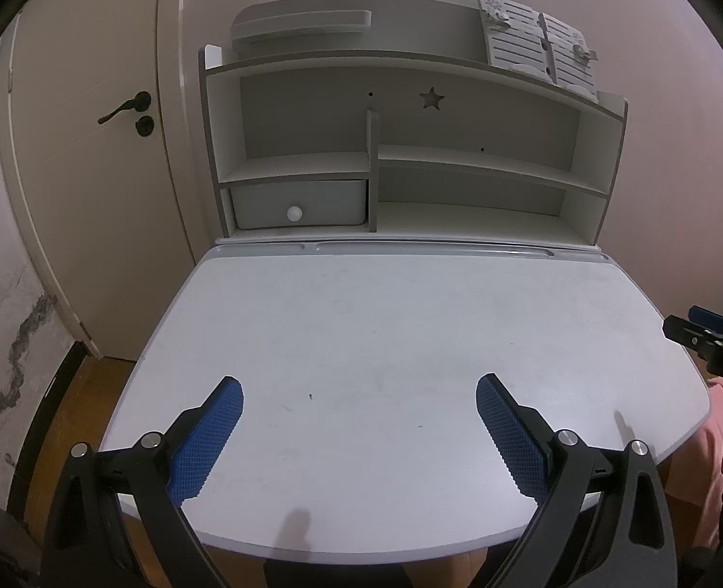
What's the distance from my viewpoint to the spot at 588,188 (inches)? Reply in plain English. Close to 16.6 in.
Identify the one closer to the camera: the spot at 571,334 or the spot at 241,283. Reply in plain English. The spot at 571,334, I think.
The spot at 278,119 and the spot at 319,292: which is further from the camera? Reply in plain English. It's the spot at 278,119.
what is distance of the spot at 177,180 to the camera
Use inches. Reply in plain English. The spot at 177,180 sits about 22.4 in away.
